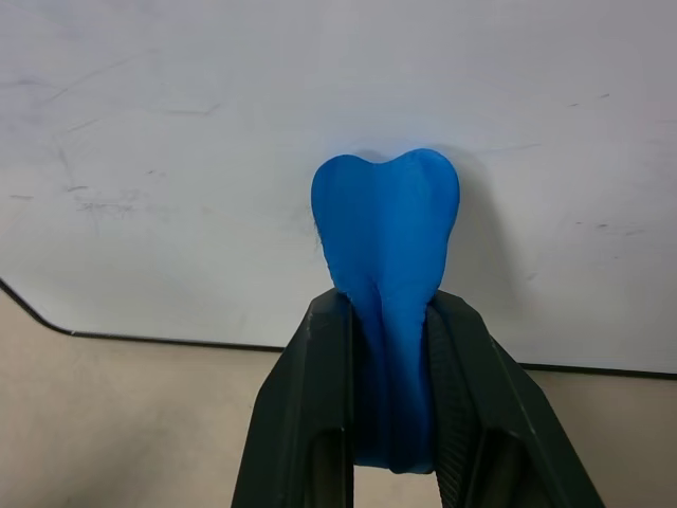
the blue eraser near column 385, row 222 depth value: 9.2 centimetres
closer to viewer point column 334, row 178 vs point column 185, row 285: point column 334, row 178
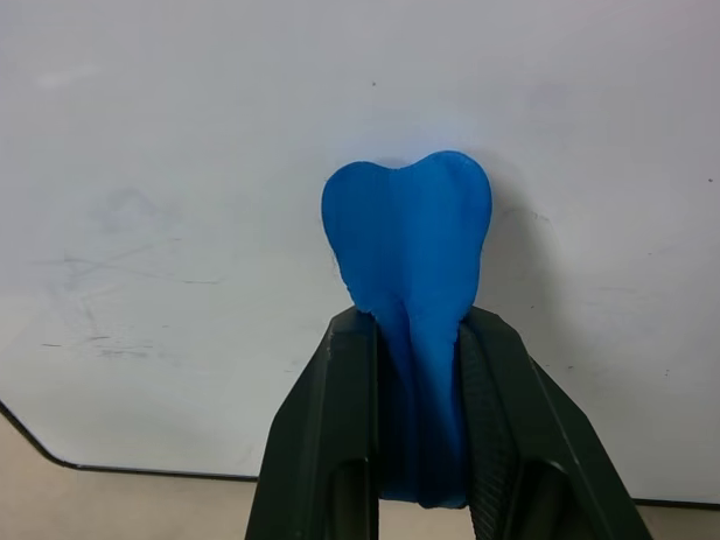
the bright blue eraser near column 410, row 243 depth value: 9.0 centimetres
closer to viewer point column 37, row 126 vs point column 392, row 447: point column 392, row 447
